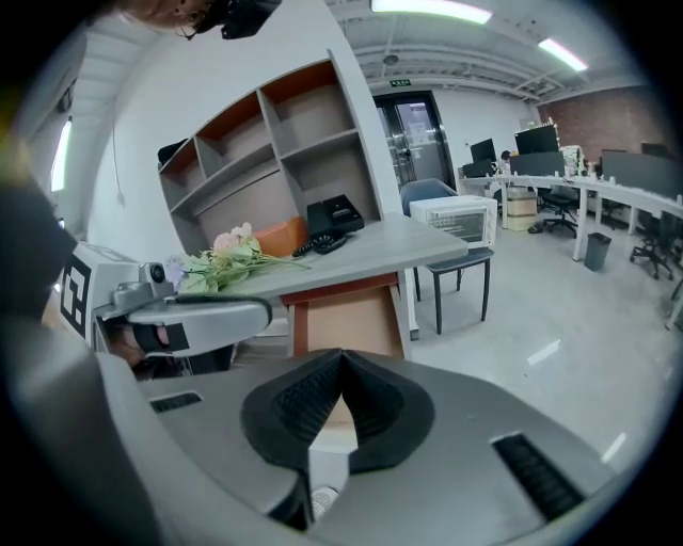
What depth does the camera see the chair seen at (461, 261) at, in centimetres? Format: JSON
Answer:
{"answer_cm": 66.8}
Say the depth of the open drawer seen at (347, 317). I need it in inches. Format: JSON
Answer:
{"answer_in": 11.9}
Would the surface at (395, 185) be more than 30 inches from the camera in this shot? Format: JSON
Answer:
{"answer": false}
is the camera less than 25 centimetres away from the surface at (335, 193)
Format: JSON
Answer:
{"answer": false}
